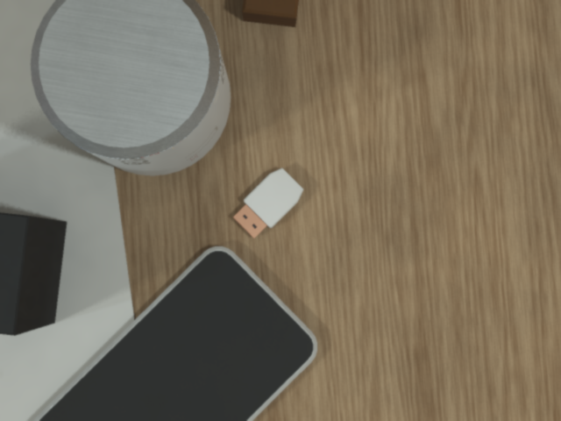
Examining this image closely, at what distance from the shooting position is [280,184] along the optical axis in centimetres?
56.7

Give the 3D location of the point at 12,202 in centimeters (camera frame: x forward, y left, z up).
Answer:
(57.5, 12.7, 0.4)

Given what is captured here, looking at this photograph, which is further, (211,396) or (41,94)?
(211,396)

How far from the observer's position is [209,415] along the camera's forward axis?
563 millimetres

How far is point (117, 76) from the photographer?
0.467 m

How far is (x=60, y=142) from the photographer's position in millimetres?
576

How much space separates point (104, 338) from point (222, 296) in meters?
0.060

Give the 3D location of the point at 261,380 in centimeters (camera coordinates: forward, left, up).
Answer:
(56.4, 0.9, -7.9)

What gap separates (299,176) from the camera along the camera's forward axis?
57.6 cm

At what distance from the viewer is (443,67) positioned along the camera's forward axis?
22.77 inches

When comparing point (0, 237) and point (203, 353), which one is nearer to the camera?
point (0, 237)

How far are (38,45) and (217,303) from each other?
15.8 cm

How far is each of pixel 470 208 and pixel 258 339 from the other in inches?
4.67

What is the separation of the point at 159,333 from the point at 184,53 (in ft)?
0.507

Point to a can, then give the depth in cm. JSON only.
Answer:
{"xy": [132, 81], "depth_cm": 46.7}

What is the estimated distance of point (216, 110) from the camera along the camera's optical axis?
0.498m

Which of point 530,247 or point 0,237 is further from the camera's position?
point 530,247

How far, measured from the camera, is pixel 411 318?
57.4 cm
